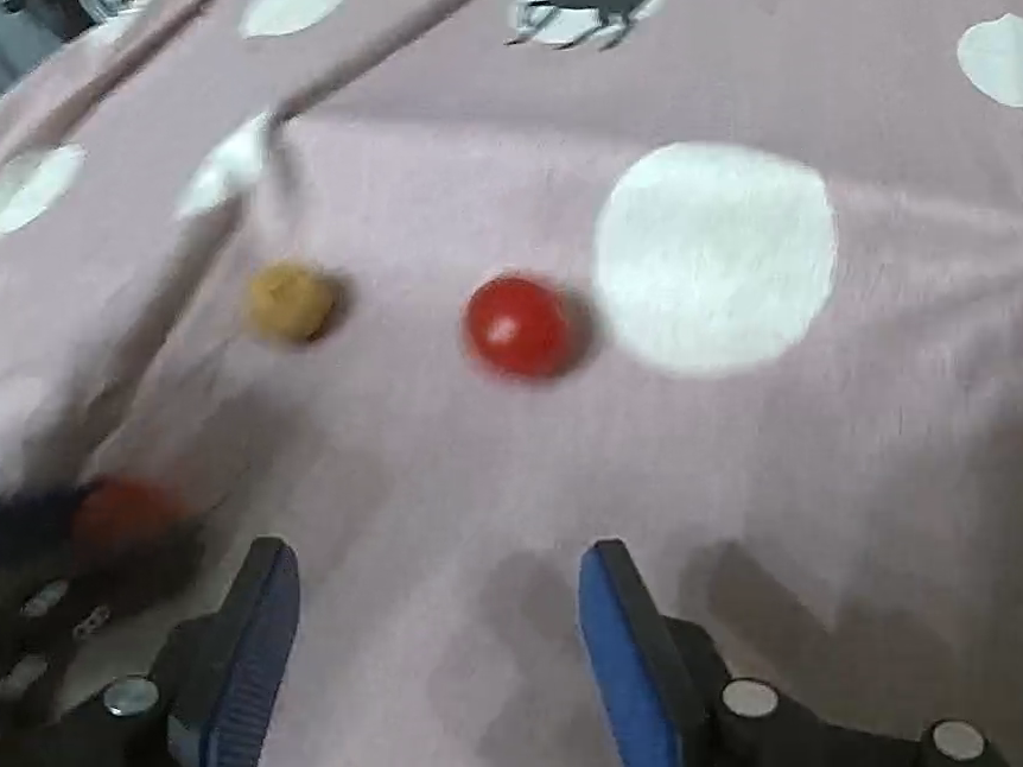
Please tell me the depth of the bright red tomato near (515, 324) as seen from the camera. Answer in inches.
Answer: 7.4 inches.
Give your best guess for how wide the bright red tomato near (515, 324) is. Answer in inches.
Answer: 1.1 inches.
